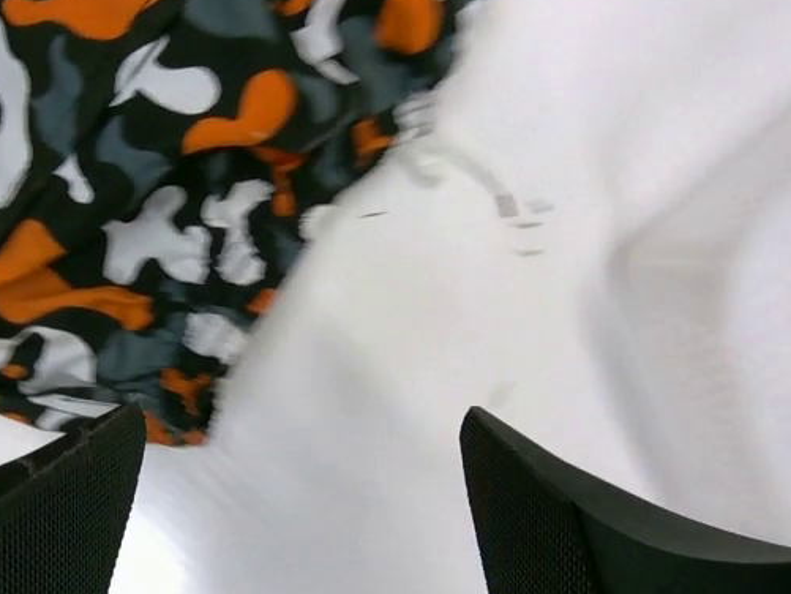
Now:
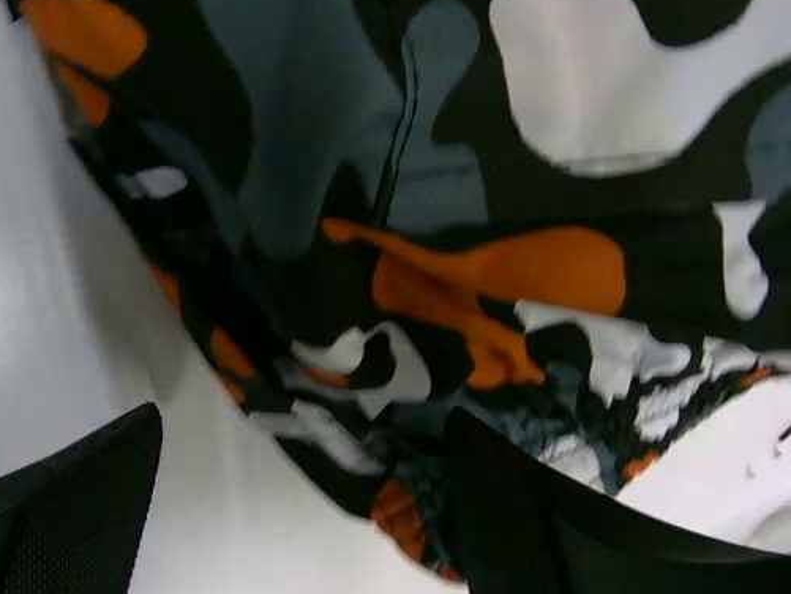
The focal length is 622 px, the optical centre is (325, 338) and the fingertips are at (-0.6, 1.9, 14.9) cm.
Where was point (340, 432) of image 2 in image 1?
[80, 402]
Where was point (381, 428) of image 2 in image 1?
[100, 387]
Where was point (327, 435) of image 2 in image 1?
[76, 407]
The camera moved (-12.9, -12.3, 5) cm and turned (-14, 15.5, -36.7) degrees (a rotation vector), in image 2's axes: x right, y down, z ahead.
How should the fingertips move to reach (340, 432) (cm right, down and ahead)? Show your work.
Same point in image 1: (80, 402)
Lens distortion: small
Without the rotation = (80, 402) rotated by (14, -15.5, 36.7) degrees = (-81, 3)
Parallax in y = 3 - 432 = -429 px
Pixels from centre = 3 - 338 = -335 px
Depth = (focal length · move down - pixels from centre · move ahead) / parallax = (622 · (-12.3) - (-335) · 5) / (-429) = (-7650.6 - (-1675)) / (-429) = -5975.6 / (-429) = 13.9 cm
Right of the camera = (x - centre x) · depth / focal length = (340 - 325) · 13.9 / 622 = 0.3 cm
Down from the camera = (y - centre y) · depth / focal length = (432 - 338) · 13.9 / 622 = 2.1 cm
Offset = (right, down, depth) - fingertips = (0.3, 2.1, 13.9) - (-0.6, 1.9, 14.9) = (0.9, 0.2, -1.0) cm
Between the fingers? yes
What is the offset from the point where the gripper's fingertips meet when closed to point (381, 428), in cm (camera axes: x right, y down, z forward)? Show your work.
Same point in image 1: (100, 387)
Lens distortion: small
Without the rotation = (100, 387) rotated by (14, -15.5, 36.7) degrees = (-48, 5)
Parallax in x = -48 - 381 = -429 px
Pixels from centre = -48 - 325 = -373 px
Depth = (focal length · move right - pixels from centre · move ahead) / parallax = (622 · (-12.9) - (-373) · 5) / (-429) = (-8023.8 - (-1865)) / (-429) = -6158.8 / (-429) = 14.4 cm
Right of the camera = (x - centre x) · depth / focal length = (381 - 325) · 14.4 / 622 = 1.3 cm
Down from the camera = (y - centre y) · depth / focal length = (428 - 338) · 14.4 / 622 = 2.1 cm
Offset = (right, down, depth) - fingertips = (1.3, 2.1, 14.4) - (-0.6, 1.9, 14.9) = (1.9, 0.2, -0.5) cm
Between the fingers? yes
